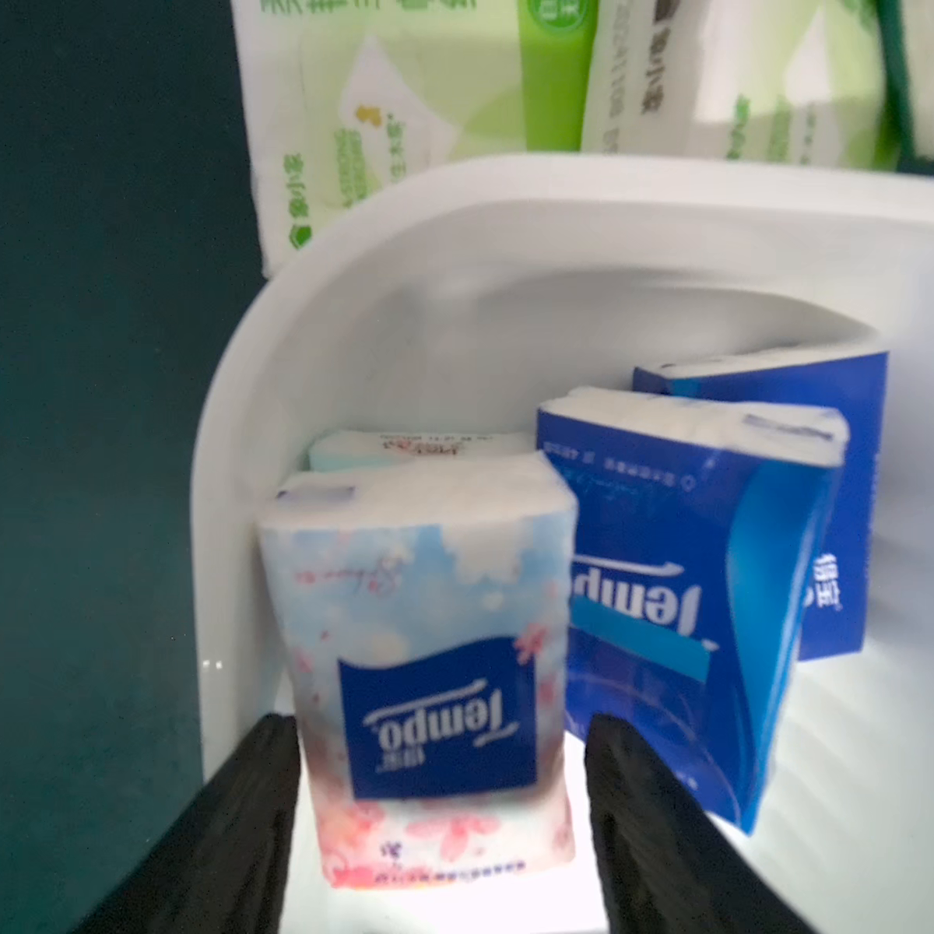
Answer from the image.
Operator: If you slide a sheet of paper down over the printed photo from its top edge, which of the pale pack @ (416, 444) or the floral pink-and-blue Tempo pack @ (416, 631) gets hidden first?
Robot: the pale pack
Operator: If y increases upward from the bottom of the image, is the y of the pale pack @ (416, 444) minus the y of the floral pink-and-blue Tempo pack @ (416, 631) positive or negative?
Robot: positive
